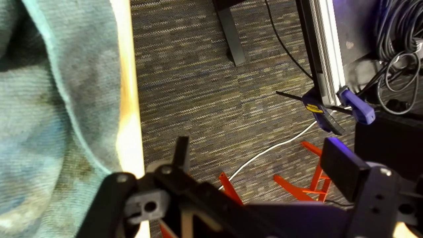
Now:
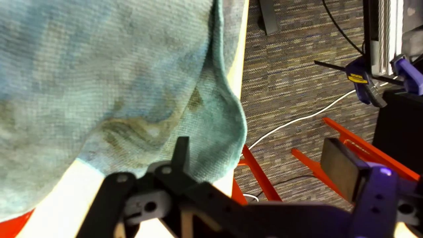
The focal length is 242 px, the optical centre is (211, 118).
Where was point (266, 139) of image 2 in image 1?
[246, 168]
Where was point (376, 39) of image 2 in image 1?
[321, 72]
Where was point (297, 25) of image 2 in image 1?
[265, 55]
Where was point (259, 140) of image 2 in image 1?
[239, 169]
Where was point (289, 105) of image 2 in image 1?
[266, 132]
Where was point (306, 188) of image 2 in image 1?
hidden
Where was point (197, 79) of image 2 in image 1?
[57, 156]
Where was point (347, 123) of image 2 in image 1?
hidden
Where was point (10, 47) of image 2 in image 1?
out of view
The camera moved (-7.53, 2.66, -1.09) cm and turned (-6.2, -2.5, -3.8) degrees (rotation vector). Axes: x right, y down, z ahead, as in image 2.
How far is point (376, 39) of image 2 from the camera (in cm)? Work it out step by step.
Match in image 1: (321, 72)
Lens distortion: small
Corrected for the turn = (321, 72) rotated by (6.2, 2.5, 3.8) degrees = (341, 51)
Parallax in x = 341 - 376 = -35 px
Pixels from centre = 341 - 211 = 130 px
Depth = (focal length * move right - pixels from centre * move ahead) / parallax = (242 * (-7.53) - 130 * (-1.09)) / (-35) = (-1822.26 - (-141.7)) / (-35) = -1680.56 / (-35) = 48.0 cm
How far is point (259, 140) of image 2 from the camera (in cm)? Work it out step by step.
Match in image 1: (239, 169)
Lens distortion: small
Corrected for the turn = (239, 169) rotated by (6.2, 2.5, 3.8) degrees = (247, 144)
Parallax in x = 247 - 259 = -12 px
Pixels from centre = 247 - 211 = 36 px
Depth = (focal length * move right - pixels from centre * move ahead) / parallax = (242 * (-7.53) - 36 * (-1.09)) / (-12) = (-1822.26 - (-39.24)) / (-12) = -1783.02 / (-12) = 148.6 cm
